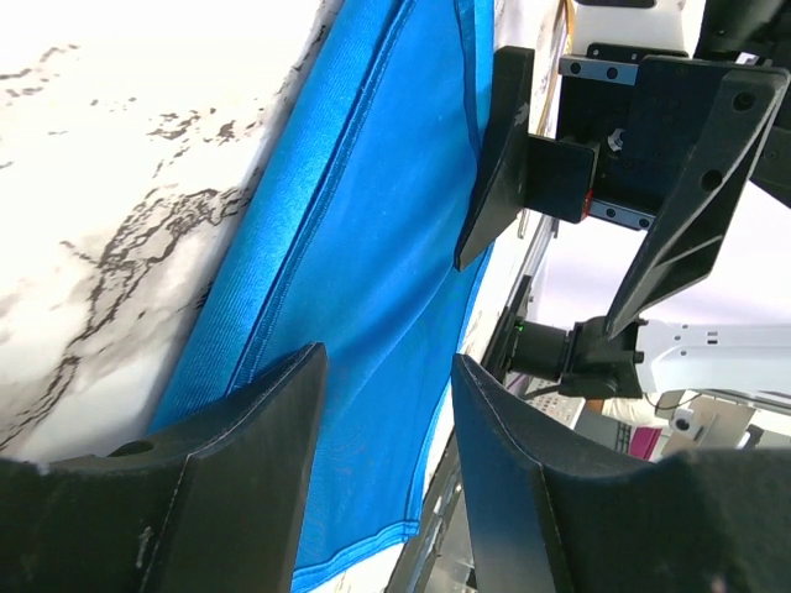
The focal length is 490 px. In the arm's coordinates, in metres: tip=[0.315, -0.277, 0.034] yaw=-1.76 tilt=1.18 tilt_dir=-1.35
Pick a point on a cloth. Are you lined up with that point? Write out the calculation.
Cloth: pixel (339, 260)
Going straight down, the gripper lands at: (327, 349)
Error right in the picture: about 0.011 m
Error up in the picture: about 0.027 m
Picture right, in the arm's axes = (cos(yaw), sin(yaw)) = (cos(-1.76), sin(-1.76)) = (-0.188, -0.982)
Picture up, in the arm's axes = (-sin(yaw), cos(yaw)) = (0.982, -0.188)
Move = error right * picture right + error up * picture up = 0.011 * (-0.188, -0.982) + 0.027 * (0.982, -0.188) = (0.024, -0.016) m
Target = tip + move = (0.315, -0.277) + (0.024, -0.016) = (0.339, -0.293) m
Length of the move = sqrt(0.024^2 + (-0.016)^2) = 0.029 m
Lined up (within 0.02 m)? 0.029 >= 0.02, so no
